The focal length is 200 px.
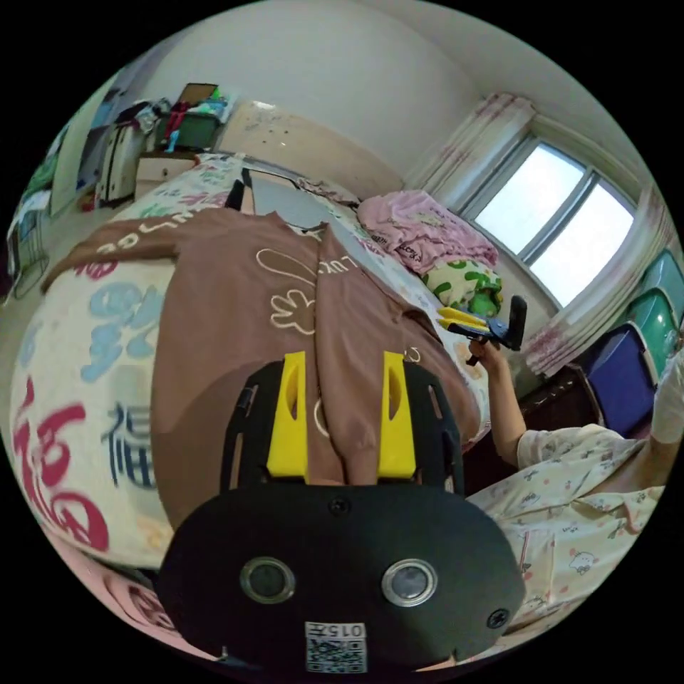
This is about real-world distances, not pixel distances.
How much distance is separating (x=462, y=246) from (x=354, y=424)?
5.216 feet

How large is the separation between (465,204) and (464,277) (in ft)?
5.820

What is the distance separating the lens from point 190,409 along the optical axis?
0.202m

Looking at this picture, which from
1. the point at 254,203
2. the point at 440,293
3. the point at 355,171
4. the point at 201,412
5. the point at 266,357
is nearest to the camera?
the point at 201,412

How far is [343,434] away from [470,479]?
54.98 inches

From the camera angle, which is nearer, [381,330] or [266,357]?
[266,357]

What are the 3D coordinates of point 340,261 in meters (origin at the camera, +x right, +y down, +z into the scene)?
(-0.014, -0.319, 0.690)

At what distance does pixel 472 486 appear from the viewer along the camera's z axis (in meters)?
1.029

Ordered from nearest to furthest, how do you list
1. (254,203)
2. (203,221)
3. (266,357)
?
1. (266,357)
2. (203,221)
3. (254,203)

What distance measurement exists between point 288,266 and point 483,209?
9.124 ft

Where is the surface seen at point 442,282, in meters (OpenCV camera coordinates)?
(0.652, -0.447, 1.203)

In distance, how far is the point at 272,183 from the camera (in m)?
1.206

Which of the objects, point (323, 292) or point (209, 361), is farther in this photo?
point (323, 292)

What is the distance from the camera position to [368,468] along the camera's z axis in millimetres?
278

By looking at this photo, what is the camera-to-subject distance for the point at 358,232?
1.256 meters

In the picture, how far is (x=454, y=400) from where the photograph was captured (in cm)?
52.7

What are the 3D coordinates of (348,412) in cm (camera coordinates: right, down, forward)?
(0.5, 10.6, 32.4)

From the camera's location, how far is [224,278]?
353 millimetres

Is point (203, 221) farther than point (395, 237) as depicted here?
No

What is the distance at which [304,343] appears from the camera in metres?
0.374

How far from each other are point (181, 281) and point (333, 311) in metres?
0.338

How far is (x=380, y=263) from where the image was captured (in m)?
1.002

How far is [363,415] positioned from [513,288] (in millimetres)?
2066
